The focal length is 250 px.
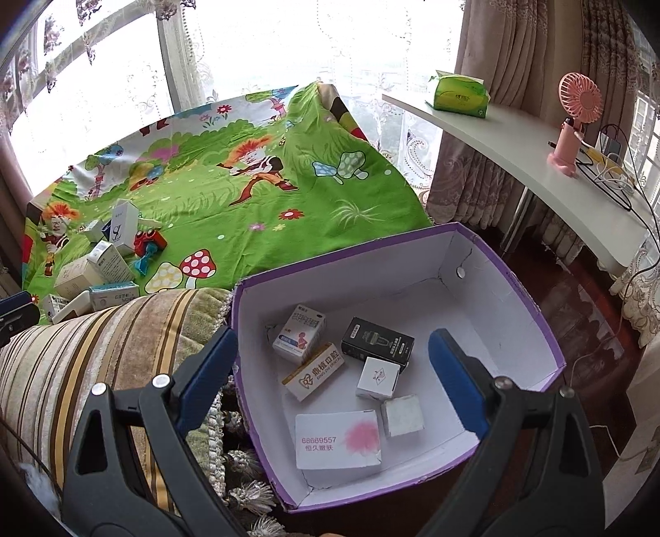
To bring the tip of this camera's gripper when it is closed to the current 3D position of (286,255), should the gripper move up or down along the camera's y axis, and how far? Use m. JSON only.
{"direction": "up", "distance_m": 0.038}

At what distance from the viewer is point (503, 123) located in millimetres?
438

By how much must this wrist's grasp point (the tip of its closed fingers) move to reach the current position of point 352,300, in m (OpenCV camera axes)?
(0.026, 0.025, 0.230)

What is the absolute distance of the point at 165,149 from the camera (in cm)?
55.2

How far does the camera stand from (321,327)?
0.309 metres

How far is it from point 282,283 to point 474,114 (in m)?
0.533

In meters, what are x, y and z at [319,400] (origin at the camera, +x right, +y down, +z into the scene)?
(-0.017, 0.172, 0.270)

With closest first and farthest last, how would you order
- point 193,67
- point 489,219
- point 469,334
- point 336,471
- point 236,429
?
point 236,429, point 336,471, point 469,334, point 193,67, point 489,219

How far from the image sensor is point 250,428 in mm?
159

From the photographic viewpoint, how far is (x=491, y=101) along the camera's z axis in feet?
2.161

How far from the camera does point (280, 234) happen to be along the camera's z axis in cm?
32.1

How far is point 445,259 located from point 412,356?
15.5cm

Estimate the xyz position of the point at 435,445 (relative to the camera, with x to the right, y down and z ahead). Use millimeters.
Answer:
(119, 222, 220)

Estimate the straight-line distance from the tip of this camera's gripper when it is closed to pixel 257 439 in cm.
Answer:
12.7

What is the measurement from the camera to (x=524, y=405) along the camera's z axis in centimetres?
5.1

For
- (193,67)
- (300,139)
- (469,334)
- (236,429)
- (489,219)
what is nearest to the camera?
(236,429)

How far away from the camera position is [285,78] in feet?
2.023

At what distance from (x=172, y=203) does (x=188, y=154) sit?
0.222 m

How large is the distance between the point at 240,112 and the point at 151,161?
290mm

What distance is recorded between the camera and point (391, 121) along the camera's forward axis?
71.3cm

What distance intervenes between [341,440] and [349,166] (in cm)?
39.1

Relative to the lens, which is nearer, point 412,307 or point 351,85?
point 412,307

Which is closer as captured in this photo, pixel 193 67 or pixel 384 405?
pixel 384 405

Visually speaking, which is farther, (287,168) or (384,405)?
(287,168)

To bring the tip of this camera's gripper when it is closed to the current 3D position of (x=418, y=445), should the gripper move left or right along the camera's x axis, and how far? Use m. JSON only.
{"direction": "right", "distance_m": 0.098}

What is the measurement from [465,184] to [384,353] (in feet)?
3.048

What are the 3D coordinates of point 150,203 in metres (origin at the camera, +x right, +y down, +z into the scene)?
(-0.395, -0.115, 0.433)
